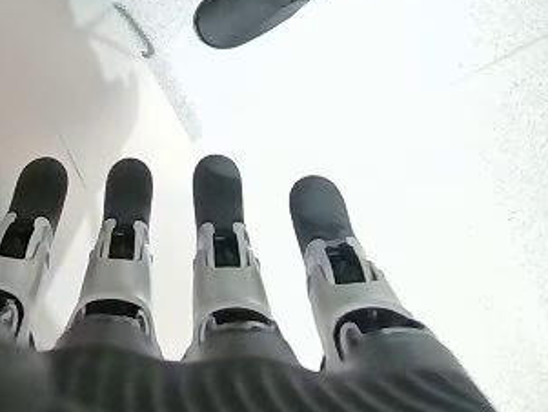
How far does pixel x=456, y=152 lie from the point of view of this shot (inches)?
23.7 in.
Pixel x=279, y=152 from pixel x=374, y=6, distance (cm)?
16.3 cm.
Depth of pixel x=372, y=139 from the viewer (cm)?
58.8 cm.
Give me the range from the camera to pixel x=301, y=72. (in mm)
559 mm.
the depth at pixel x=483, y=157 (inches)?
23.9 in.
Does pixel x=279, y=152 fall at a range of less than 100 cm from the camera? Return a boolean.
True
